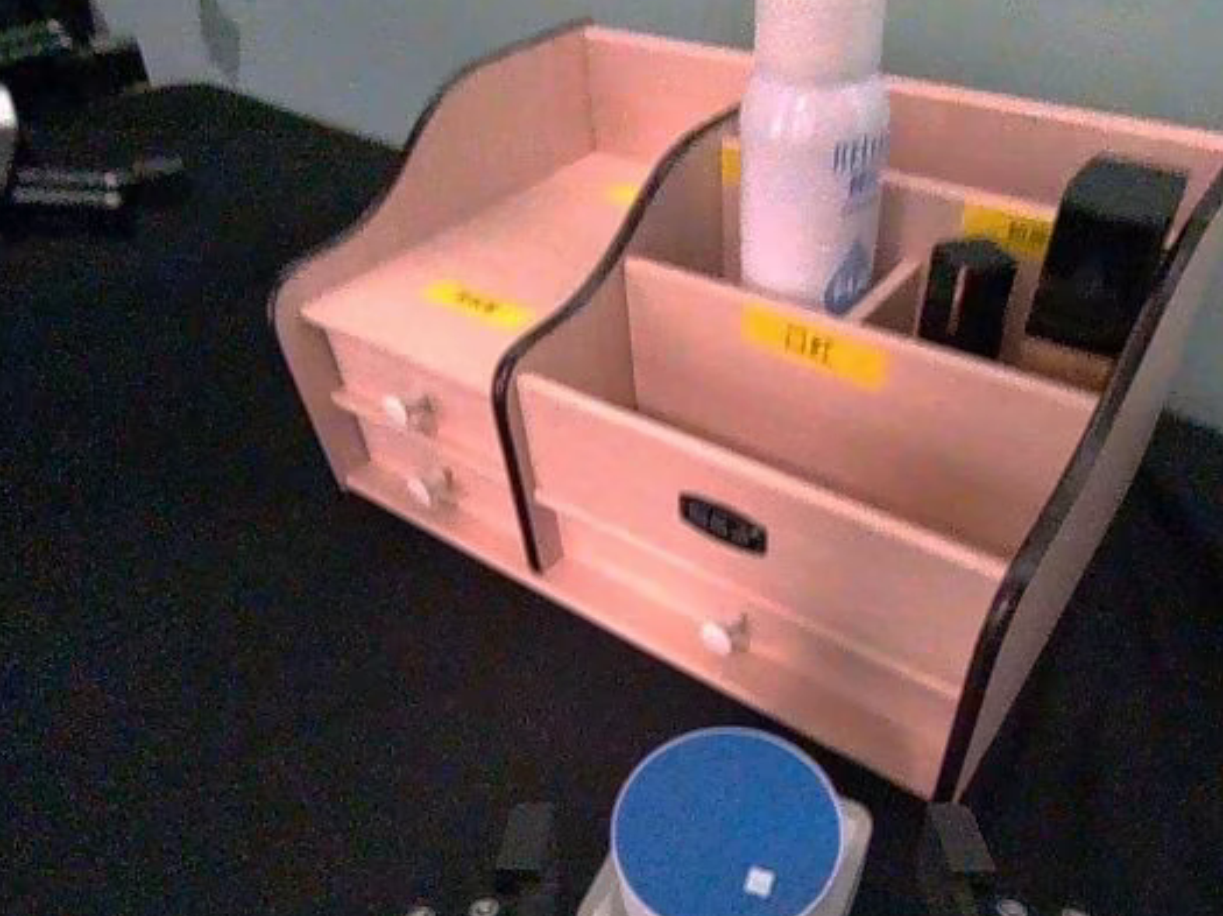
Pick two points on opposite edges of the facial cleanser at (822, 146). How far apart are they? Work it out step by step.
Real span ≈ 4.2 cm
Endpoints: (741, 145), (885, 148)
Apparent span = √((885 − 741)² + (148 − 145)²) = 144 px
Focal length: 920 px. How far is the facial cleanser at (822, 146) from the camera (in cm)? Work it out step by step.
Distance from the camera = focal length × real span / apparent span = 920 × 4.2 / 144 = 26.8 cm
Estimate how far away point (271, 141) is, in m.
0.692
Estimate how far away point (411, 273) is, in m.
0.351
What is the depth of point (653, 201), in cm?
30.9
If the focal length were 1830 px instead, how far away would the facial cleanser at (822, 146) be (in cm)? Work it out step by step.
Distance from the camera = focal length × real span / apparent span = 1830 × 4.2 / 144 = 53.4 cm
